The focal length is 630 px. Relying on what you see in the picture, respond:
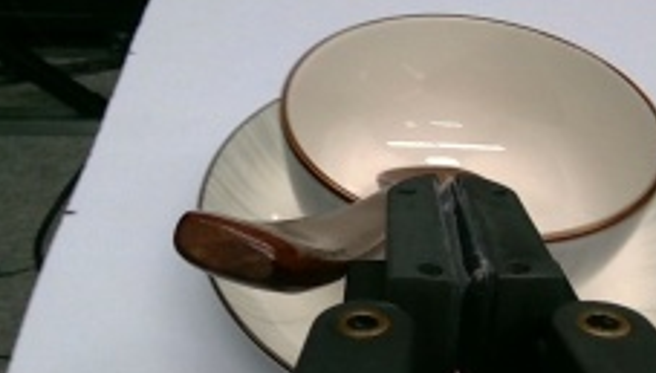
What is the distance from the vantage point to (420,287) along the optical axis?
81 mm

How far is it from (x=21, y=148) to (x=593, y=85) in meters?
1.341

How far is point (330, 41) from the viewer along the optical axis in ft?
0.691

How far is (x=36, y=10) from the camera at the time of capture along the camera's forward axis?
1.484 metres

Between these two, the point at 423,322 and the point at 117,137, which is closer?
the point at 423,322

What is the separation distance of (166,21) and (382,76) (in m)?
0.190

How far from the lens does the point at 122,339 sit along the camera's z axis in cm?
20.5

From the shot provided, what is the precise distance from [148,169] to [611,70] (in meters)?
0.185

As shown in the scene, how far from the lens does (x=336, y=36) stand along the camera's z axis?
213mm

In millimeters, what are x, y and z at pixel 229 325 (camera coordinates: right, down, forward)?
(-32, 46, 210)

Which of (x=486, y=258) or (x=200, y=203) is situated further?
(x=200, y=203)

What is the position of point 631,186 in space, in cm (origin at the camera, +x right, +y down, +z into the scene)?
(8.9, 0.0, 17.4)

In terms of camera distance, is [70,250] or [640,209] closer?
[640,209]

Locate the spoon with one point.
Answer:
(255, 241)

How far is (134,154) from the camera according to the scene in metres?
0.279

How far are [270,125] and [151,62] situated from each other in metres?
0.117

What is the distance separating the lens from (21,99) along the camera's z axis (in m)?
1.464

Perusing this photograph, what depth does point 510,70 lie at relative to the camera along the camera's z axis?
22.3 centimetres
